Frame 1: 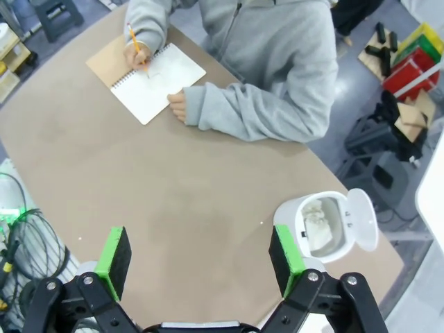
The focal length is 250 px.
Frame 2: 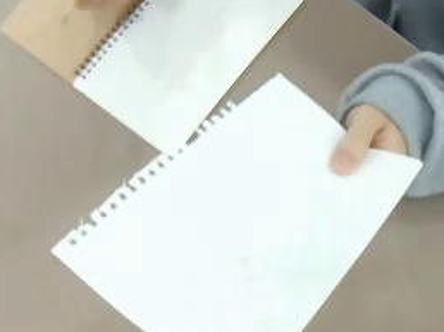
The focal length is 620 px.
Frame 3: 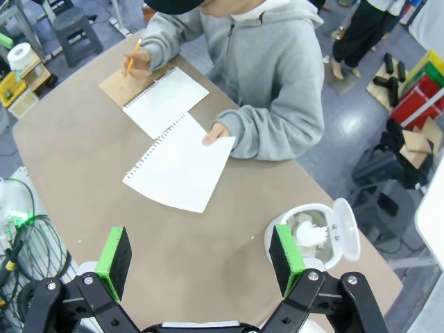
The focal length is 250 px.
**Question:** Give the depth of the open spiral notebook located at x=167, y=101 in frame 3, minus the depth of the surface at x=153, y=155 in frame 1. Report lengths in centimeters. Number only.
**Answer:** 11.2

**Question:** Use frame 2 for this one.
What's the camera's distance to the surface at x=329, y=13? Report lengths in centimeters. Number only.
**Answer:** 61.2

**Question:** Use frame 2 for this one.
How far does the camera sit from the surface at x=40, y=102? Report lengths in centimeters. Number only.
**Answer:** 64.9

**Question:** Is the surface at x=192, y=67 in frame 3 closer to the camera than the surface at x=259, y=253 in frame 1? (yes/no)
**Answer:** no

